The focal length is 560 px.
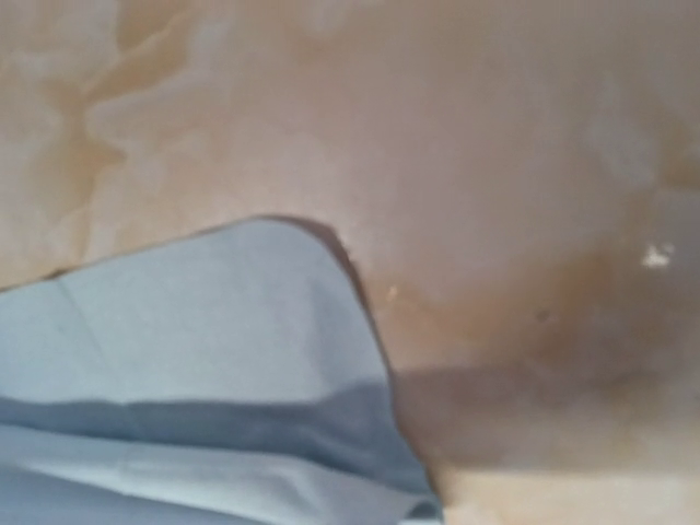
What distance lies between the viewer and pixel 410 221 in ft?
0.268

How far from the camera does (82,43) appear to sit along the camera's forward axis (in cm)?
8.0

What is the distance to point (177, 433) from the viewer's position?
115 millimetres

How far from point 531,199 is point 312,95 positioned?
34 mm

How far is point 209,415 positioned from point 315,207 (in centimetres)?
5.3

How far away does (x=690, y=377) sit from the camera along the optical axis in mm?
83

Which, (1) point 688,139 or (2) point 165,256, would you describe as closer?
(1) point 688,139

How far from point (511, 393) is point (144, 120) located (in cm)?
7.5

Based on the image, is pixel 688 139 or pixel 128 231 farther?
pixel 128 231

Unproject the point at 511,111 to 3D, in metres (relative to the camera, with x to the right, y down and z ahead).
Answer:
(0.022, -0.020, 0.071)

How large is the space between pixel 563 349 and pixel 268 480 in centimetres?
5.9

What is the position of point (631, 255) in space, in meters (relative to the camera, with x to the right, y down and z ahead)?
(0.042, -0.001, 0.076)

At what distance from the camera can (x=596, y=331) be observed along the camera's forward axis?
83mm

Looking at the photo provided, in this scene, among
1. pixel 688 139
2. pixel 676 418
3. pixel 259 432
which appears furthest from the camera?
pixel 259 432

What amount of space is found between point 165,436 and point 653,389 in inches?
3.86

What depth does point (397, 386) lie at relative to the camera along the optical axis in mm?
97

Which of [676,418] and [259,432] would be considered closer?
[676,418]

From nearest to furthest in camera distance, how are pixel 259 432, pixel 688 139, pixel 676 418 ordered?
pixel 688 139
pixel 676 418
pixel 259 432

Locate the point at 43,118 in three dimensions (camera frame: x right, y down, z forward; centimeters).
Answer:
(-5.2, -2.5, 8.8)

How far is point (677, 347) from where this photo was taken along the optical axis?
0.266ft

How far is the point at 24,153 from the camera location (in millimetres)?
92

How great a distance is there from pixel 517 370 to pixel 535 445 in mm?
18

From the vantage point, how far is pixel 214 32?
0.246ft
